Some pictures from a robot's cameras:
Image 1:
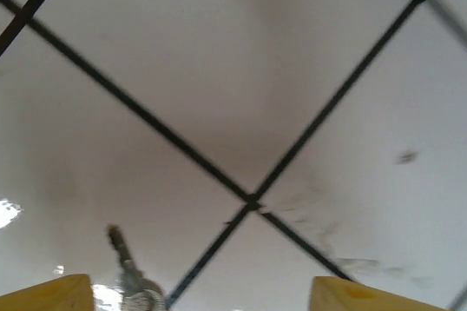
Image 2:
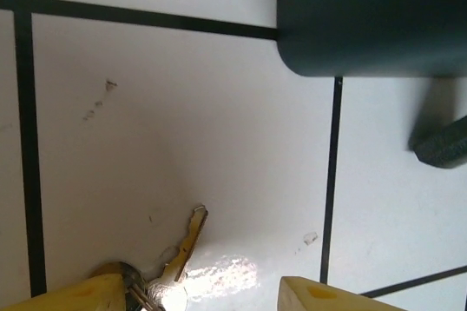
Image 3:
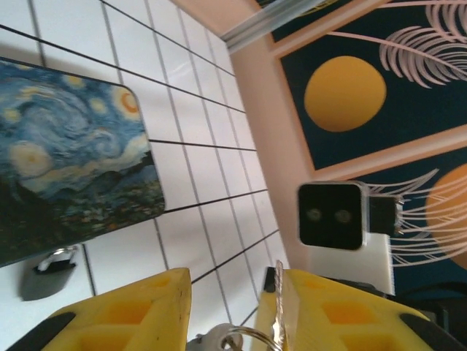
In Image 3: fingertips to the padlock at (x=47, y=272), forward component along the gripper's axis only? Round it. 9 cm
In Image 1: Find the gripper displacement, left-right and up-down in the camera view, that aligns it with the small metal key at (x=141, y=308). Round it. 2 cm left and 3 cm down
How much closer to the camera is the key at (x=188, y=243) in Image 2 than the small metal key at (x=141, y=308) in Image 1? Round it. 2 cm
